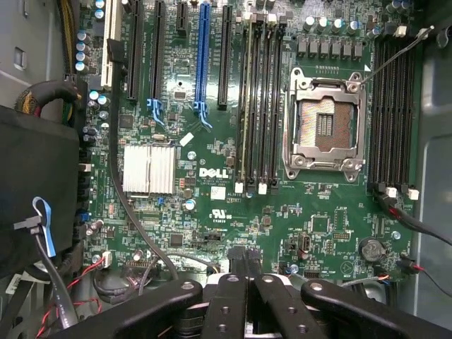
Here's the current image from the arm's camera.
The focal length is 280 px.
Q1. where is the processor socket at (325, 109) relative to the camera? answer as x, y, z in cm, using x forward, y left, z up.
A1. (25.5, -9.3, 5.9)

Q2. where is the heatsink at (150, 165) relative to the camera? answer as x, y, z in cm, using x forward, y left, z up.
A2. (24.7, 6.7, 0.7)

